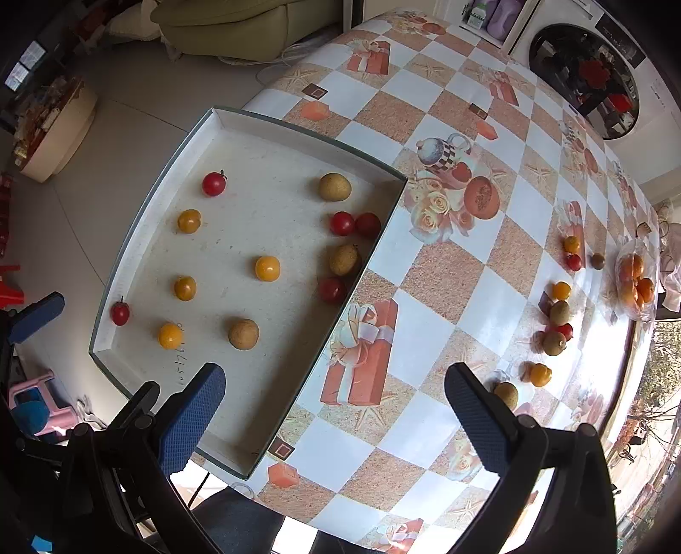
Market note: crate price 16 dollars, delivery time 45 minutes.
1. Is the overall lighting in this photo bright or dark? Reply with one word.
Bright
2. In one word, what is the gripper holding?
Nothing
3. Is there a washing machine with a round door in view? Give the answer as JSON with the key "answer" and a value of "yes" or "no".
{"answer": "yes"}
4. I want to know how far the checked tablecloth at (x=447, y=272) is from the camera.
Around 22.1 cm
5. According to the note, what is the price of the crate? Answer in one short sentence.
The crate costs 16 dollars.
